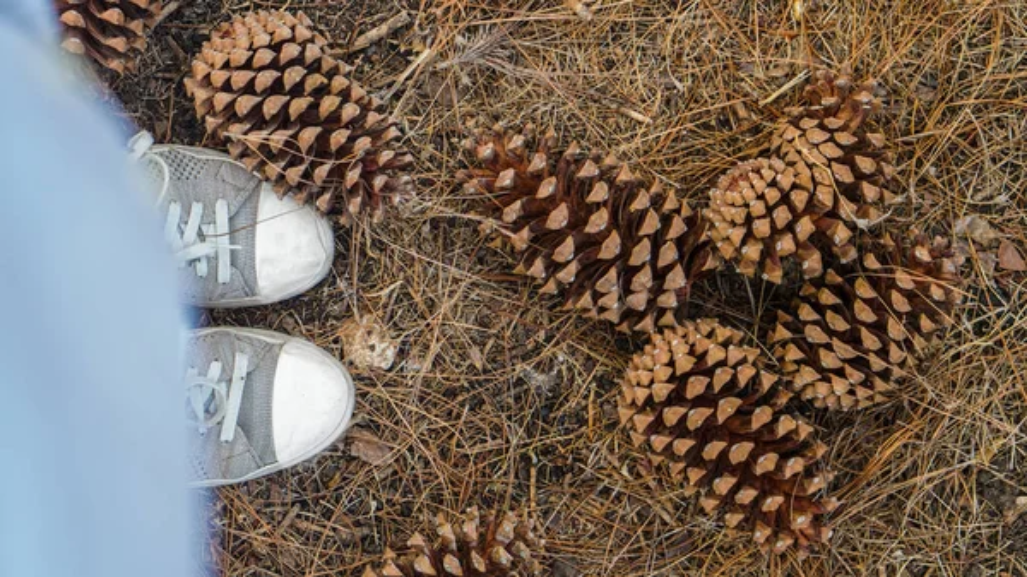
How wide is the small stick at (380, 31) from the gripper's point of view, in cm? 0.8 centimetres
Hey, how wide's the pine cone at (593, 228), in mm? 89 millimetres
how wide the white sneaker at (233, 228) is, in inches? 3.6 inches
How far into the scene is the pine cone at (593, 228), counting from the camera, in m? 0.761 metres
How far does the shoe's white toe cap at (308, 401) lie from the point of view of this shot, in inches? 32.5 inches
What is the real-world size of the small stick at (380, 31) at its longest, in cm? 4.7 centimetres
